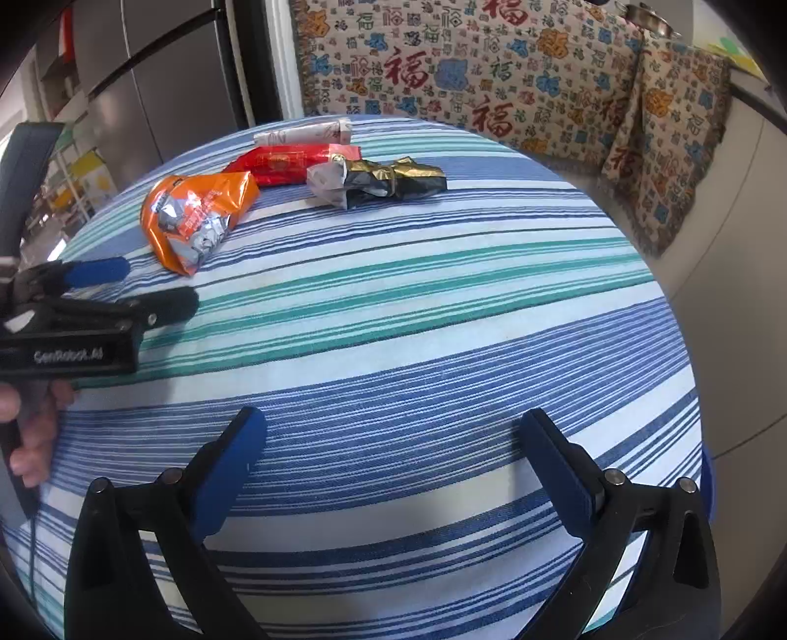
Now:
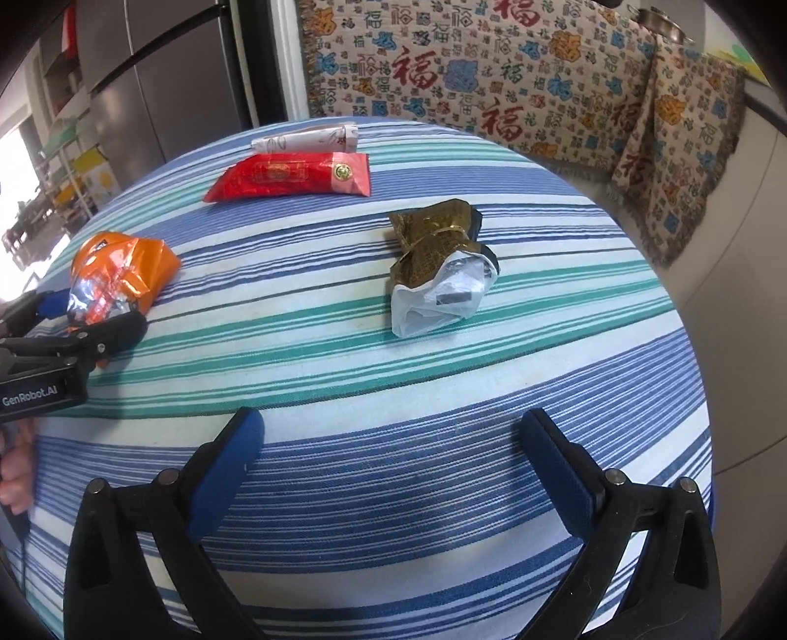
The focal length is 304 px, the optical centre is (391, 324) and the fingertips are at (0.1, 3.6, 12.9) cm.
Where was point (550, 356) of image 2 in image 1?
[529, 314]
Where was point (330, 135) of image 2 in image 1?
[326, 129]
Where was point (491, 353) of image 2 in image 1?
[473, 311]
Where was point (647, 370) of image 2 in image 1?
[626, 331]
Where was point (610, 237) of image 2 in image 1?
[589, 216]
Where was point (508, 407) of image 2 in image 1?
[490, 356]
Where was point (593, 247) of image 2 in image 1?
[573, 225]
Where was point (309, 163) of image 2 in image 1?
[307, 154]
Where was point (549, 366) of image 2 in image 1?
[528, 322]
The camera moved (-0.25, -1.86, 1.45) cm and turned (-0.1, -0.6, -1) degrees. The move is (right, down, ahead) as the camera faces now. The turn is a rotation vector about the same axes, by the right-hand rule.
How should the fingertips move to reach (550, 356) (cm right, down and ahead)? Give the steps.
Match in image 1: (529, 314)
Lens distortion: too large to triangulate
Depth ≈ 12.4 cm
Right of the camera ≈ 7.2 cm
Down from the camera ≈ 1.5 cm
Offset = (right, down, depth) − fingertips = (7.2, 1.5, 12.4) − (0.1, 3.6, 12.9) = (7.1, -2.1, -0.5) cm
Between the fingers? no
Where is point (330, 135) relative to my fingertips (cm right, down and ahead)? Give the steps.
Match in image 1: (326, 129)
Lens distortion: too large to triangulate
Depth ≈ 18.3 cm
Right of the camera ≈ -4.3 cm
Down from the camera ≈ -13.5 cm
Offset = (right, down, depth) − fingertips = (-4.3, -13.5, 18.3) − (0.1, 3.6, 12.9) = (-4.4, -17.1, 5.4) cm
Between the fingers? no
